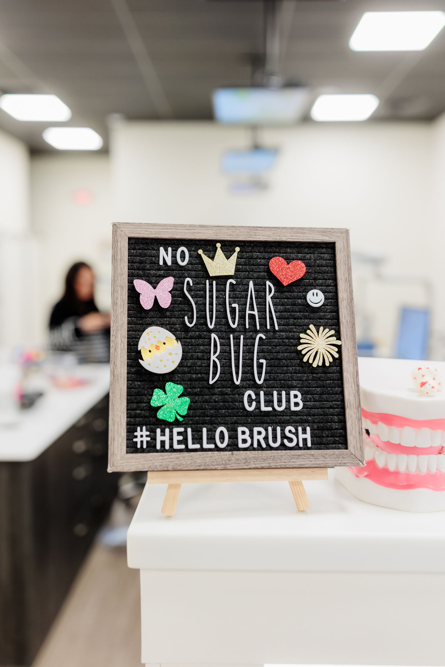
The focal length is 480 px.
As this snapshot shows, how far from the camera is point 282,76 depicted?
3250mm

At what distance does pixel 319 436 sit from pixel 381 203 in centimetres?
413

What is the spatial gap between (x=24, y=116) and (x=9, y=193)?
3.01 feet

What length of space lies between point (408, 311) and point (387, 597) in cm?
234

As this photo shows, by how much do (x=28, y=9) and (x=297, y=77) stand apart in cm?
171

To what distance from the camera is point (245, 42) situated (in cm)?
282

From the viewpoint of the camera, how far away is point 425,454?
0.67m

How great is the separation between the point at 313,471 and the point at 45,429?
1371 millimetres

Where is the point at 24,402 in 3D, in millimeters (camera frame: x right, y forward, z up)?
(-810, 1970, -283)

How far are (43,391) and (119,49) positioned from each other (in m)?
2.11

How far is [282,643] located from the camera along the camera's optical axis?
0.64 metres

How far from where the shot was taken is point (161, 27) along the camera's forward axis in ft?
8.72

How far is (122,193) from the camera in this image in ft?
14.2

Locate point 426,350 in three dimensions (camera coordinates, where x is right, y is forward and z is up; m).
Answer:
(1.08, 2.55, -0.09)

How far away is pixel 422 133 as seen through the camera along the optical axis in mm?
4277

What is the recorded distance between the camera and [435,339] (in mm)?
2873

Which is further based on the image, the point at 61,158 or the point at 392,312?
the point at 61,158

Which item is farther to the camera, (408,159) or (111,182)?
(111,182)

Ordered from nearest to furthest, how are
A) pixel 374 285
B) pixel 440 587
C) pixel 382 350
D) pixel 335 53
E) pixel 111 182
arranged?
pixel 440 587
pixel 335 53
pixel 382 350
pixel 374 285
pixel 111 182

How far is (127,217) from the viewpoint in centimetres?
432

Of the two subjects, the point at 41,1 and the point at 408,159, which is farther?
the point at 408,159

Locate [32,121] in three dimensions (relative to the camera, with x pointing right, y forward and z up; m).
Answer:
(-1.65, 4.20, 1.85)

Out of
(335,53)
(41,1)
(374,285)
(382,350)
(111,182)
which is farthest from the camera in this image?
(111,182)
